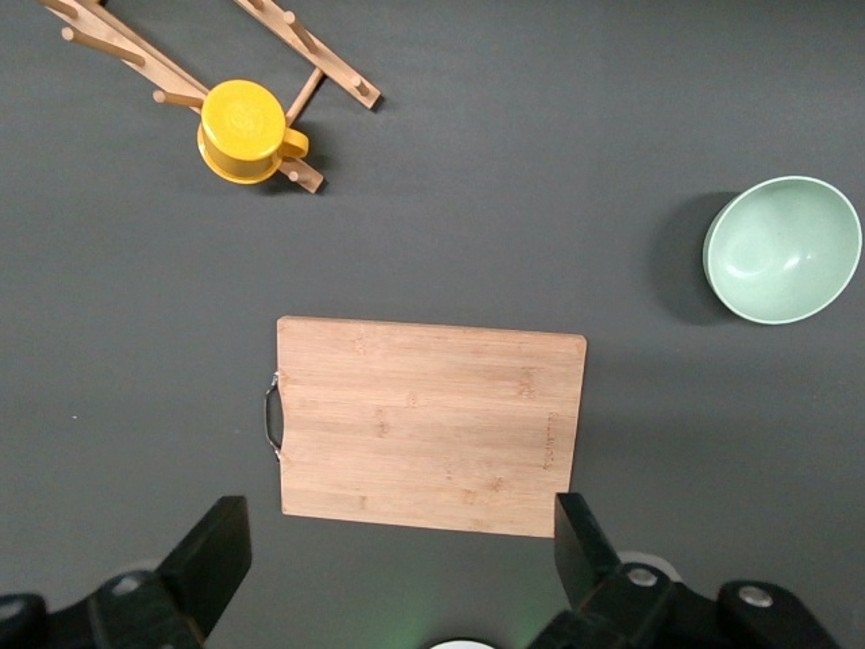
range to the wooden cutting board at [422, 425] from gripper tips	0.418 metres.
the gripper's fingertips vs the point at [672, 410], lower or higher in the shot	Lower.
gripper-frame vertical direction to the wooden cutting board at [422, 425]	Down.
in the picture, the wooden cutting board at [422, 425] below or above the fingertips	Above.
